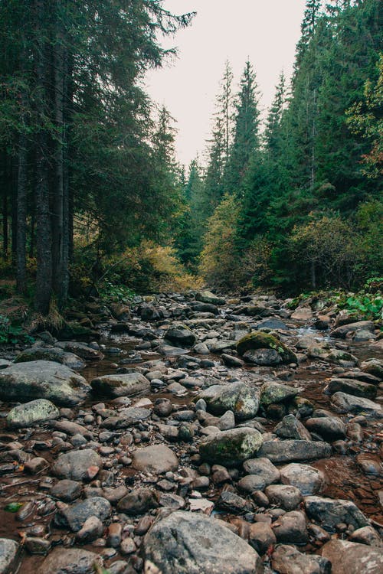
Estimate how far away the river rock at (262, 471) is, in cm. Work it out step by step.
Edge pixels: (246, 460), (279, 479)
Physical size ~ 33.1 cm
Size in pixels = sqrt((279 - 246)**2 + (479 - 460)**2) = 38 px
Focal length ~ 330 px
Depth = focal length * physical size / size in pixels = 330 * 33.1 / 38 = 287.4 cm
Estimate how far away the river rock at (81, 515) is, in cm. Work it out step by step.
Edge pixels: (55, 524), (110, 504)
Physical size ~ 40.2 cm
Size in pixels = sqrt((110 - 55)**2 + (524 - 504)**2) = 59 px
Depth = focal length * physical size / size in pixels = 330 * 40.2 / 59 = 224.8 cm
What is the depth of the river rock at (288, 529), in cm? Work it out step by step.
Edge pixels: (272, 528), (307, 528)
Physical size ~ 23.6 cm
Size in pixels = 307 - 272 = 35 px
Depth = focal length * physical size / size in pixels = 330 * 23.6 / 35 = 222.5 cm
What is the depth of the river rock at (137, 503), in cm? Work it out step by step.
Edge pixels: (118, 510), (156, 494)
Physical size ~ 30.2 cm
Size in pixels = sqrt((156 - 118)**2 + (510 - 494)**2) = 41 px
Depth = focal length * physical size / size in pixels = 330 * 30.2 / 41 = 243.1 cm
